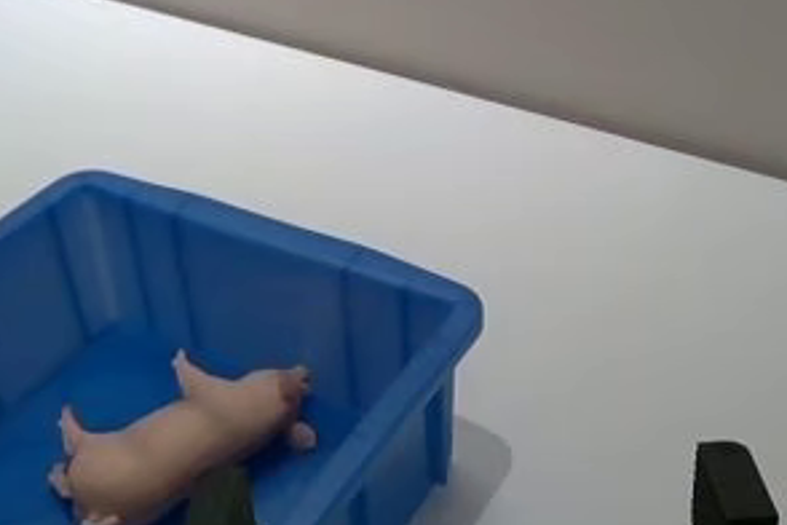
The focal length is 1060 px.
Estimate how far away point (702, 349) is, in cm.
43.6
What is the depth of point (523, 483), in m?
0.378
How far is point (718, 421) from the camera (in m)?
0.404
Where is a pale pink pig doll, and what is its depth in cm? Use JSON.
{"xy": [129, 475], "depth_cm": 34.1}
